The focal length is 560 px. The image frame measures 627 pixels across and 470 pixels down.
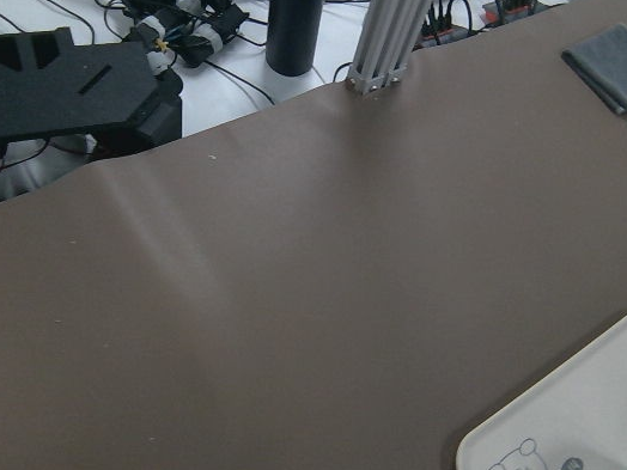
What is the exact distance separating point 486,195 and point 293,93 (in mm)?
314

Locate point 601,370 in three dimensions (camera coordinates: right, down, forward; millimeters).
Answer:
(290, 136, 556)

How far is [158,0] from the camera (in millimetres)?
767

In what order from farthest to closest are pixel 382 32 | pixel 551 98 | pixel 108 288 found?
pixel 551 98 > pixel 382 32 > pixel 108 288

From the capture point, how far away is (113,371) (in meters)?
0.481

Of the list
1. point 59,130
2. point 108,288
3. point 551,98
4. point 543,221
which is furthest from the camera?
point 551,98

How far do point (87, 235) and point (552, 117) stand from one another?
569 mm

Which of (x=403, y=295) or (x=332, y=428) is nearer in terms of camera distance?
(x=332, y=428)

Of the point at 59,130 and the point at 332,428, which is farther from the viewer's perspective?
the point at 59,130

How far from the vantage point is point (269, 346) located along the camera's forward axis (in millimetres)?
514

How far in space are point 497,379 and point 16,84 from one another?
1.846 ft

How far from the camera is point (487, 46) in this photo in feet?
2.475

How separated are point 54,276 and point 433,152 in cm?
42.7

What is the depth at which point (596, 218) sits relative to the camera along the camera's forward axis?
0.650m

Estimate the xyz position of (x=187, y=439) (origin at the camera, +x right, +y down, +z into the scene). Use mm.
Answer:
(-107, 173, 465)

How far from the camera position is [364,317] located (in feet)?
1.782

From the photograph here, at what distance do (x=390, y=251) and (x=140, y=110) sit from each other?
0.986 feet

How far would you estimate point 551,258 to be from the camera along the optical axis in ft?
2.008

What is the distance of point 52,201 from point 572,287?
21.46 inches

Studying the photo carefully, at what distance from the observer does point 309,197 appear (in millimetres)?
596

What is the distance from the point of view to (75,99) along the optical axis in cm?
57.5

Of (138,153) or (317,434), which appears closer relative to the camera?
(317,434)

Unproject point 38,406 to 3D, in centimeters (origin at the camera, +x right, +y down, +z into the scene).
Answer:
(-22.9, 14.3, 45.9)
